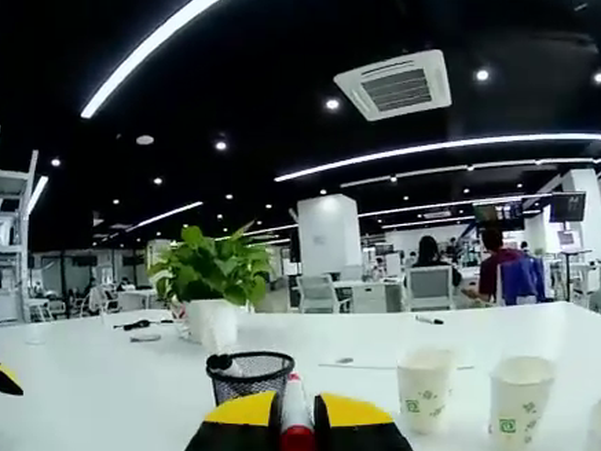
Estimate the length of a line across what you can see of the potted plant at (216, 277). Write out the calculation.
True size ≈ 25.3 cm
Opposite edges: (183, 229), (236, 306)
Apparent size = √((236 − 183)² + (306 − 229)²) = 93 px
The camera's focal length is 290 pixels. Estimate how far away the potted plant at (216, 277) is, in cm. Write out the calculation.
Depth = focal length × true size / apparent size = 290 × 25.3 / 93 = 78.9 cm
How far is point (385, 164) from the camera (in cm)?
466.1
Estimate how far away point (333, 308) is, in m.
3.326
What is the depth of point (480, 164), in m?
4.214
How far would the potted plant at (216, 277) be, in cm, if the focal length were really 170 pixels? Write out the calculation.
Depth = focal length × true size / apparent size = 170 × 25.3 / 93 = 46.2 cm
